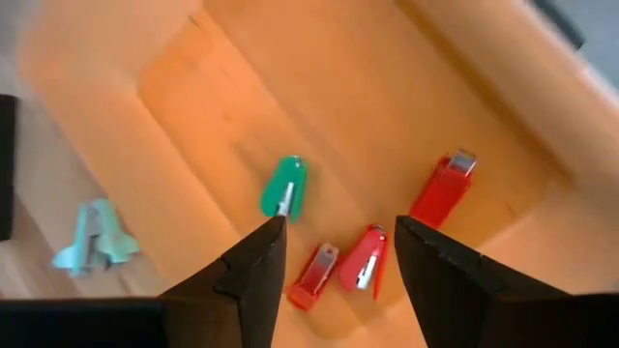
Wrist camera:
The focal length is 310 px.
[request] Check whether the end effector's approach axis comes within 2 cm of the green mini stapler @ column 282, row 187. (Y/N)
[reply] N
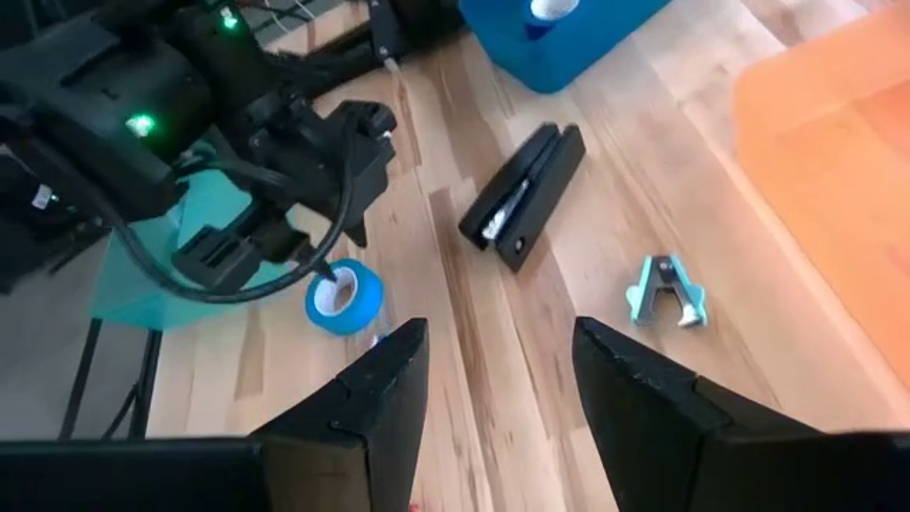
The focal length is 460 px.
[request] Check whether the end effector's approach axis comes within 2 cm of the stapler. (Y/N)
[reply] N
